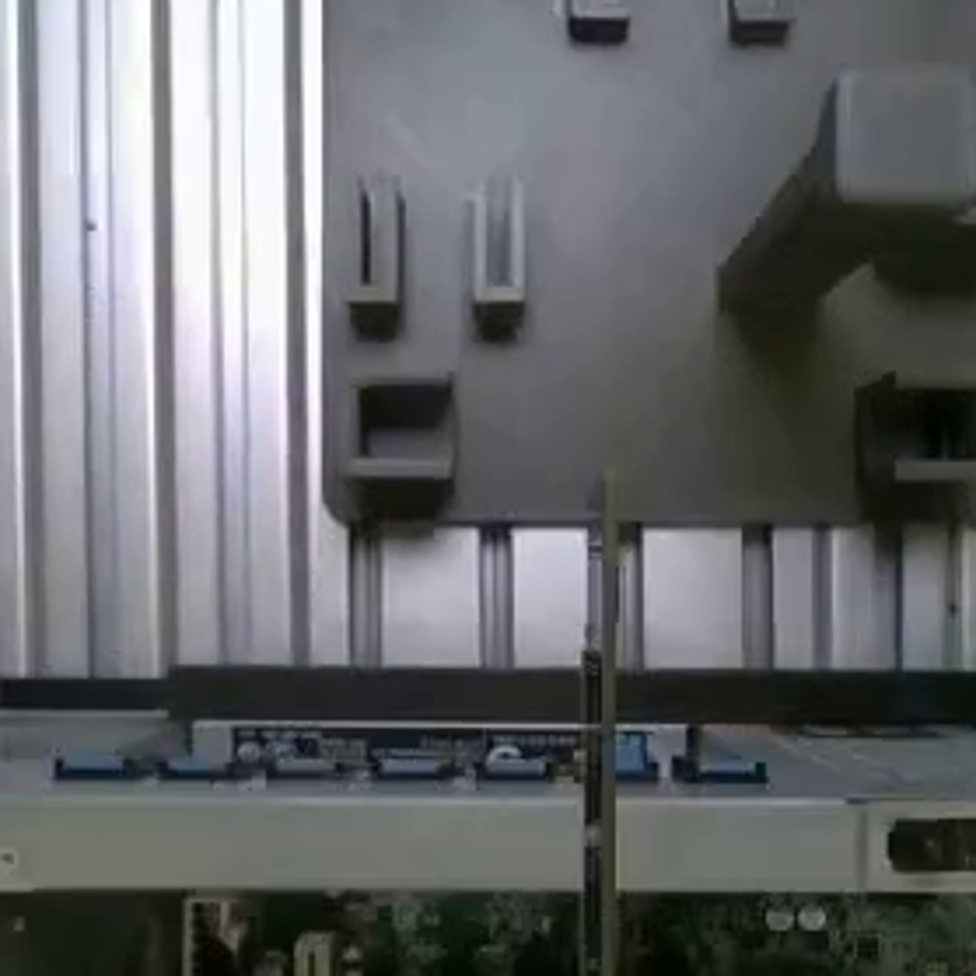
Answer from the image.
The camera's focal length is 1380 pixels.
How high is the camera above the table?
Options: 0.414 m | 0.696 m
0.414 m
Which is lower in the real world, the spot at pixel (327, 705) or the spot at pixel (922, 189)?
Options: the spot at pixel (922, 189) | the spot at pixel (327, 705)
the spot at pixel (327, 705)
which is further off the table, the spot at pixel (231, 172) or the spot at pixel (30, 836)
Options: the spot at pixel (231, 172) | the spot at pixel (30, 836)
the spot at pixel (30, 836)
